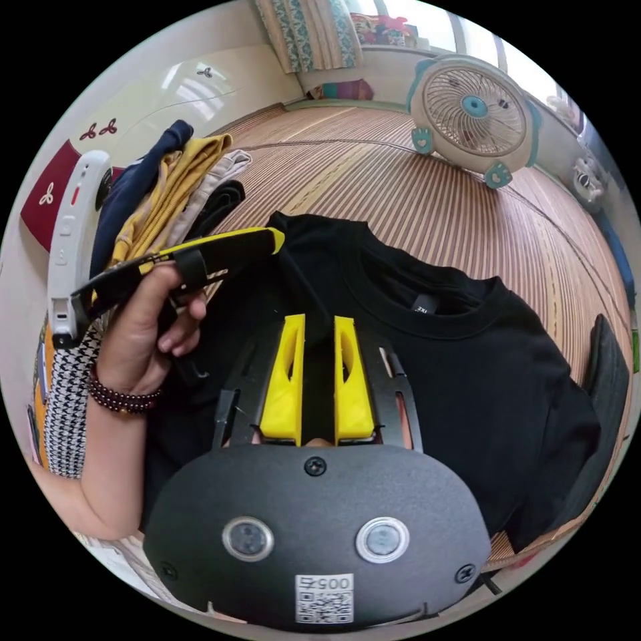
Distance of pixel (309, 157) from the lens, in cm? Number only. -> 34.5
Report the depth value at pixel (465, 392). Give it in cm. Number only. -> 14.5
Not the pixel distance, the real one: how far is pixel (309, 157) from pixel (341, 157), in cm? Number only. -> 8.4
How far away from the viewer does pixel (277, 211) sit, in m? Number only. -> 0.252
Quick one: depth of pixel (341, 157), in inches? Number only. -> 12.6
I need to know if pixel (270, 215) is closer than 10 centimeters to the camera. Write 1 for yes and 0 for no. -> 0
